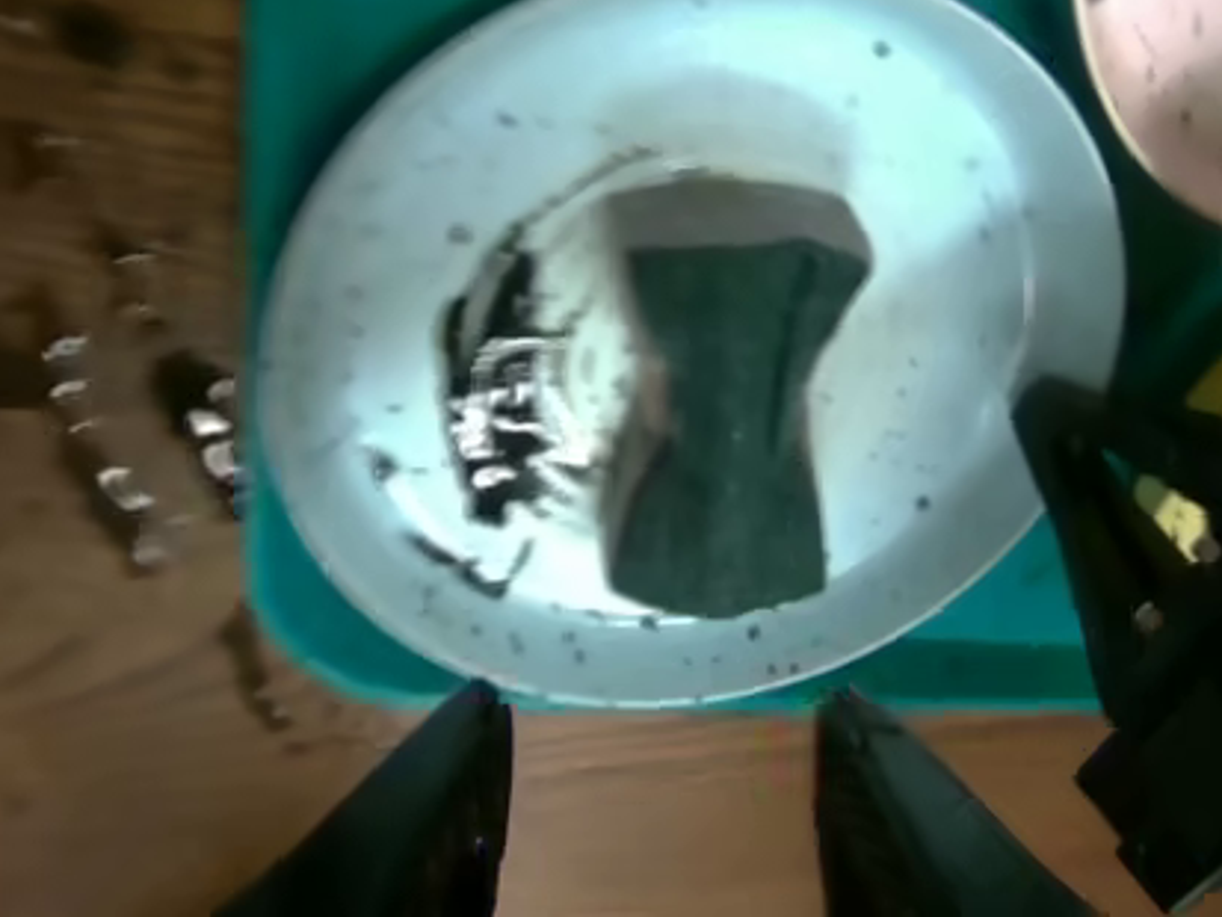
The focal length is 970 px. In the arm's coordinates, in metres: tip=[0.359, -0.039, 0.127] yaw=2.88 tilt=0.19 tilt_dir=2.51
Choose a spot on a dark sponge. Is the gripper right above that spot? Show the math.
Dark sponge: pixel (729, 397)
Where the gripper would land: (552, 248)
Error right in the picture: about 0.033 m
Error up in the picture: about -0.021 m
Picture right, in the arm's axes = (cos(yaw), sin(yaw)) = (cos(2.88), sin(2.88)) = (-0.966, 0.259)
Picture up, in the arm's axes = (-sin(yaw), cos(yaw)) = (-0.259, -0.966)
Move = error right * picture right + error up * picture up = 0.033 * (-0.966, 0.259) + (-0.021) * (-0.259, -0.966) = (-0.026, 0.029) m
New position = tip + move = (0.359, -0.039) + (-0.026, 0.029) = (0.333, -0.010) m
Distance to move = sqrt((-0.026)^2 + 0.029^2) = 0.039 m
Lined up (within 0.02 m)? 0.039 >= 0.02, so no
